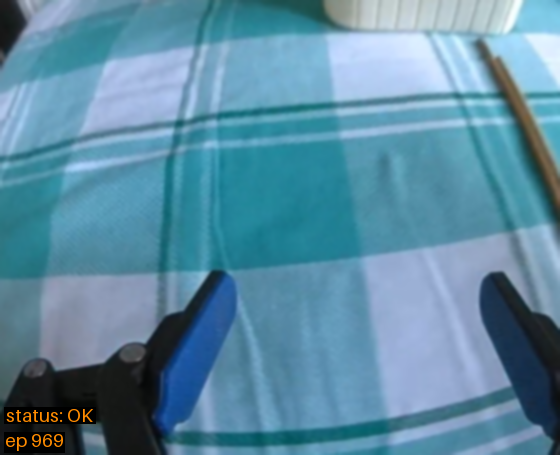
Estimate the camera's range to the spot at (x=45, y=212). The spot at (x=45, y=212) sits about 8.0 inches away.
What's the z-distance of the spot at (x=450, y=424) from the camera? The spot at (x=450, y=424) sits about 5.2 inches away.
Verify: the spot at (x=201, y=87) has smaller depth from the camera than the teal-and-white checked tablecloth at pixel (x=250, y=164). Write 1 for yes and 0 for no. 0
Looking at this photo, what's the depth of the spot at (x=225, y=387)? 6.0 inches from the camera.
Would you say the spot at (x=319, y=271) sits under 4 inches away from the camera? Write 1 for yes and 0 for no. 0
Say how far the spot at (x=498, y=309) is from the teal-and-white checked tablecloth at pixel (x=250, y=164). Around 5.8 inches, point to point.
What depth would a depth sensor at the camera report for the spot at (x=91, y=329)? Roughly 6.7 inches from the viewpoint.
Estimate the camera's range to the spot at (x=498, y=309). It's about 3.6 inches away.
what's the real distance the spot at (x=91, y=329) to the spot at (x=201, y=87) My estimate is 6.4 inches.
